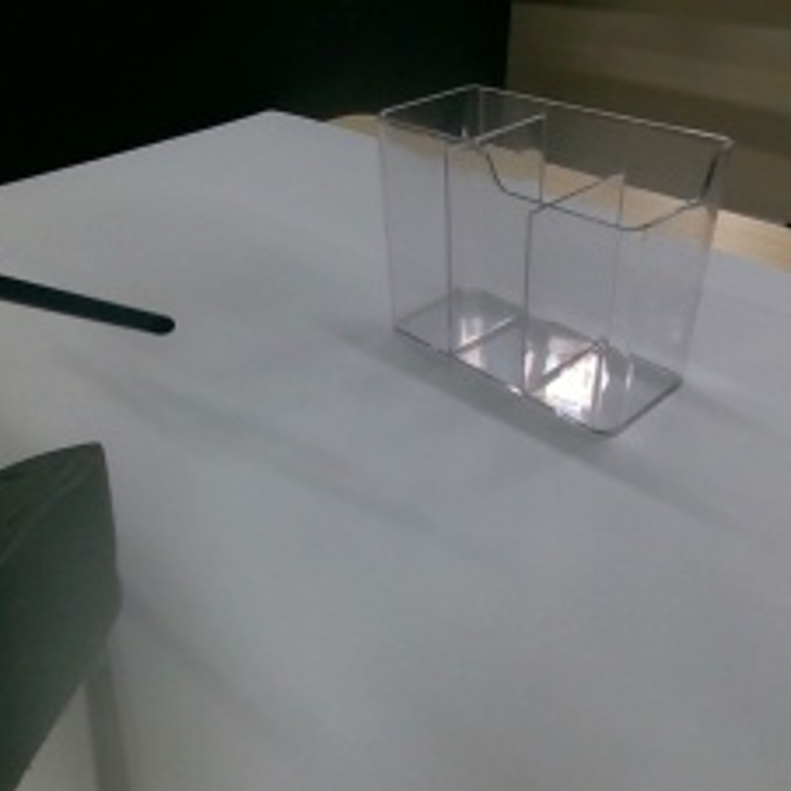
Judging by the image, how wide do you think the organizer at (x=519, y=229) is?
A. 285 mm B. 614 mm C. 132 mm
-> C
